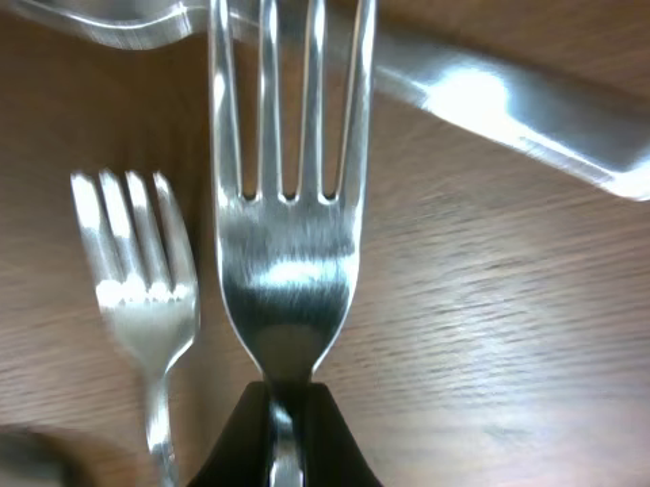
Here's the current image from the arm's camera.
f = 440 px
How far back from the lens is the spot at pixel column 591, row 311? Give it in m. About 0.138 meters
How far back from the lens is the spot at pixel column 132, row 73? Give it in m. About 0.097 meters
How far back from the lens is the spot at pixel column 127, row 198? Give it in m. About 0.107 meters
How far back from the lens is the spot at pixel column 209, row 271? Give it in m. About 0.119 meters
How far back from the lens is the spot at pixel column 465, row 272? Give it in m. About 0.128 meters
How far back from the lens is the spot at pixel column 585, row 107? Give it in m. About 0.113 meters
